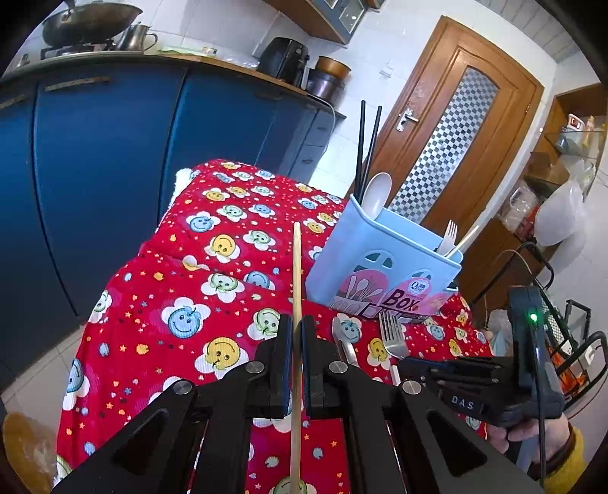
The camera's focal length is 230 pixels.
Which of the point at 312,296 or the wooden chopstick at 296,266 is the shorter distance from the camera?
Should be the wooden chopstick at 296,266.
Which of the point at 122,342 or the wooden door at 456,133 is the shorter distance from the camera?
Should be the point at 122,342.
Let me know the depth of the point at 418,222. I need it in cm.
About 148.2 cm.
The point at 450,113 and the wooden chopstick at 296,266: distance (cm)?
That's roughly 162.8 cm.
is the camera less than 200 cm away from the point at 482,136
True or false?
True.
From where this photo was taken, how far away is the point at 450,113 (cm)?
It's about 104.8 cm away.
